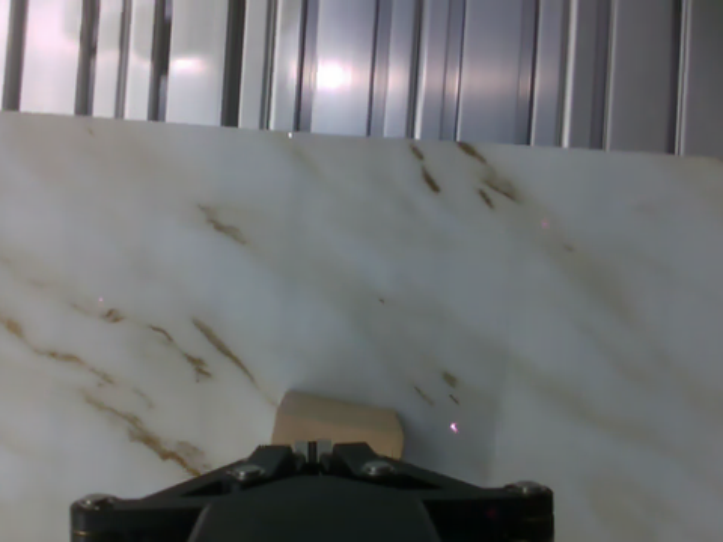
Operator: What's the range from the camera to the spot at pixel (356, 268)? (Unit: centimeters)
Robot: approximately 36.9 cm
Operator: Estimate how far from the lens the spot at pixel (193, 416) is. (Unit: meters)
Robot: approximately 0.364 m
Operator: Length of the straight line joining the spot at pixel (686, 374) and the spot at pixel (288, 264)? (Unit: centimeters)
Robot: approximately 22.0 cm
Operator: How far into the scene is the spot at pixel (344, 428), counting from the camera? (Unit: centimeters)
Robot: approximately 30.5 cm
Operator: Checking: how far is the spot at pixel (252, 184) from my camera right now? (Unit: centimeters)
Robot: approximately 36.8 cm
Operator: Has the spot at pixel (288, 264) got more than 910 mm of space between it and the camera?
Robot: no
